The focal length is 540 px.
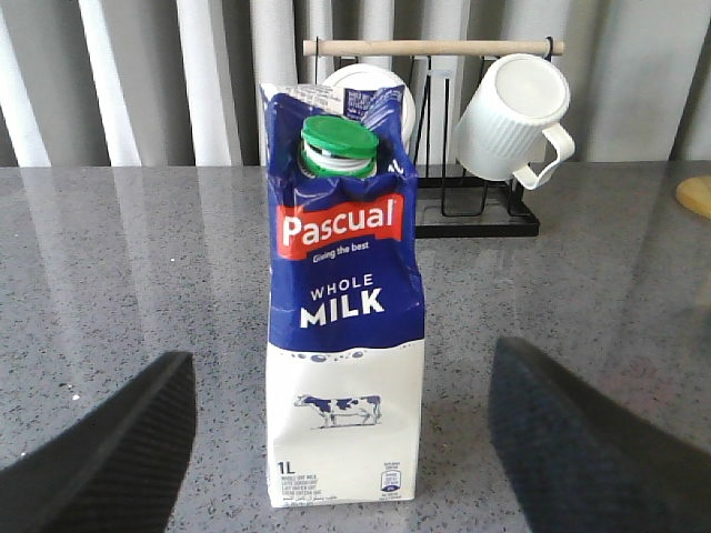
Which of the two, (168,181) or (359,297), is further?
(168,181)

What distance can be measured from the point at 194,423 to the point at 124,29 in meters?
0.628

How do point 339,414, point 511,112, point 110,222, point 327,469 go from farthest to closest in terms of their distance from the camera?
point 110,222, point 511,112, point 327,469, point 339,414

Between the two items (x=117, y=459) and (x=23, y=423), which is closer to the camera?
(x=117, y=459)

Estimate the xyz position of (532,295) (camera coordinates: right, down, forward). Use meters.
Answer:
(0.148, 0.045, 0.458)

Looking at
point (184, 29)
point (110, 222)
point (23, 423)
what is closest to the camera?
point (23, 423)

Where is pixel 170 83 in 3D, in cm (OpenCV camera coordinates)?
(-23.1, -19.6, 68.1)

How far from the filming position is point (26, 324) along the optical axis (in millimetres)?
417

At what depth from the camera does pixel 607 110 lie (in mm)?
717

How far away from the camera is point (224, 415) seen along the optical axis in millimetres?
339

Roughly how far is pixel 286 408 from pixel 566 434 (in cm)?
17.9

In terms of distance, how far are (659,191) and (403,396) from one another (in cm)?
54.8

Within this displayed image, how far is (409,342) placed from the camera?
0.769 feet

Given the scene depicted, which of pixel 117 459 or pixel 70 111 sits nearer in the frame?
pixel 117 459

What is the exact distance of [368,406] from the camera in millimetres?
248

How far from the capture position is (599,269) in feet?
1.635

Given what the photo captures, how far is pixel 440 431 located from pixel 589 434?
0.883 feet

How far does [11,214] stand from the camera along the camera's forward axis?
58.0cm

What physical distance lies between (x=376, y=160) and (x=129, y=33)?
53.5 centimetres

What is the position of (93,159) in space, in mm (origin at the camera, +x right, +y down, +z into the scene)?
(-350, -110, 732)

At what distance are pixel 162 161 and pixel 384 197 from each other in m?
0.578

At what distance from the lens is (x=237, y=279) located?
1.557 feet

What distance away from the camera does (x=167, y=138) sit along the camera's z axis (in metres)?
0.707
